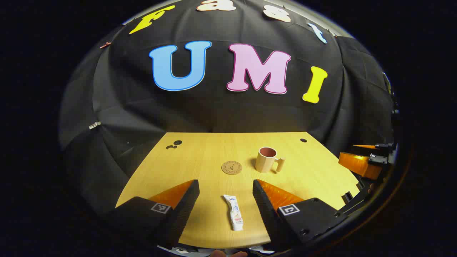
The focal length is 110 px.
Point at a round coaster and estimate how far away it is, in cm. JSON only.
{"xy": [232, 168], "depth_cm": 48.4}
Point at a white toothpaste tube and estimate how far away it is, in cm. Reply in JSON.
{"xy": [235, 213], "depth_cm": 26.4}
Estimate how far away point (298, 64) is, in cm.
46.2
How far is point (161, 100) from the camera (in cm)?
55.5
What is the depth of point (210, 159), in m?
0.54
